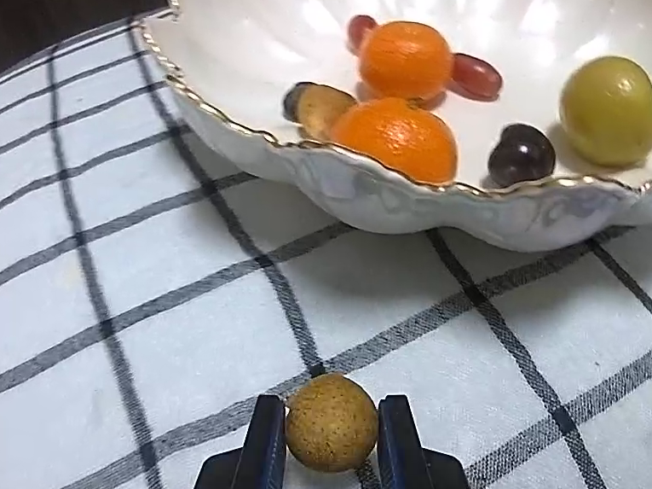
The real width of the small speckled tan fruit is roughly 21 millimetres.
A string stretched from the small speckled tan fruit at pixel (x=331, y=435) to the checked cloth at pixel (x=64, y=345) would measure 117 millimetres.
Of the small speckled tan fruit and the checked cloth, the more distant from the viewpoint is the checked cloth.
